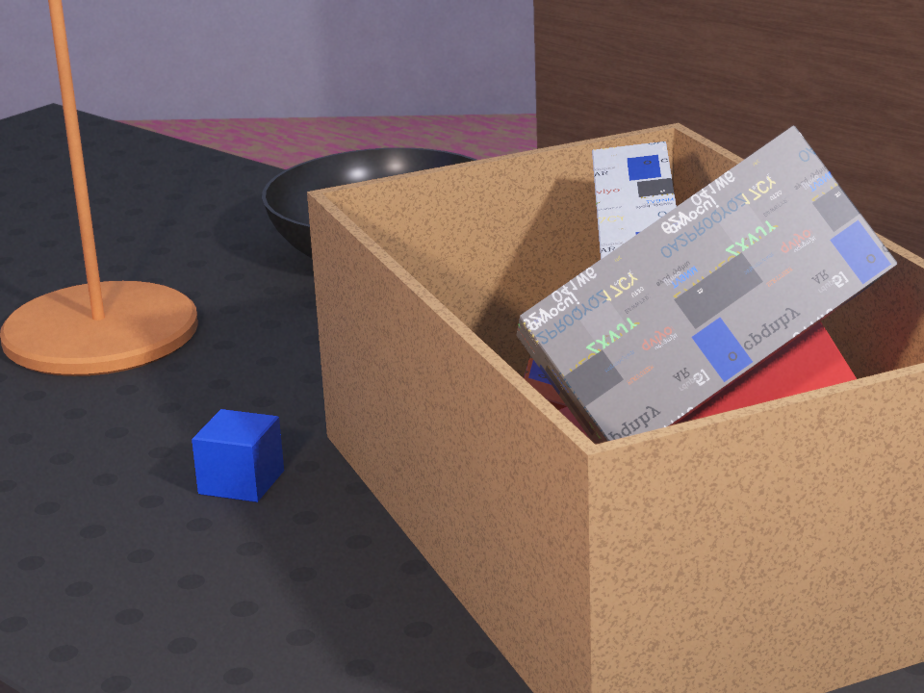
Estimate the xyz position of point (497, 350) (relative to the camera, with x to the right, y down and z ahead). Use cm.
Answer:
(2.3, 0.3, 122.5)

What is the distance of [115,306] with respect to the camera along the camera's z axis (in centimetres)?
137.8

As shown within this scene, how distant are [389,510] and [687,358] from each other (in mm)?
262

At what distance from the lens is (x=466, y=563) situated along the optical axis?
100.0cm

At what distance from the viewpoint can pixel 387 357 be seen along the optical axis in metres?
1.054

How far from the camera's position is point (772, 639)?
2.967ft

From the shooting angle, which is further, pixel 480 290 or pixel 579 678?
pixel 480 290

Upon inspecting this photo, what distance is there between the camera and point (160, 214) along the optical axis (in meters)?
1.589

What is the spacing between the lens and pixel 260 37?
3815 mm

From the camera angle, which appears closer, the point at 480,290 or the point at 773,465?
the point at 773,465

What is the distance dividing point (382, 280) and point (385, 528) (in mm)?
159

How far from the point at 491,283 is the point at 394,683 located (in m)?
0.333

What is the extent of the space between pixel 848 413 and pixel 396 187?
1.251ft

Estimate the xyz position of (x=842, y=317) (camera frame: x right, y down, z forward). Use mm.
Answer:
(221, -17, 1072)

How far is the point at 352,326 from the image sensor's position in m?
1.104

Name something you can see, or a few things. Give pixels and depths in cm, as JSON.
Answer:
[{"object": "box", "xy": [705, 293], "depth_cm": 92.9}]

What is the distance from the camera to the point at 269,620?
1.014 metres

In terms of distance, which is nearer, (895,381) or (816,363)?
(895,381)
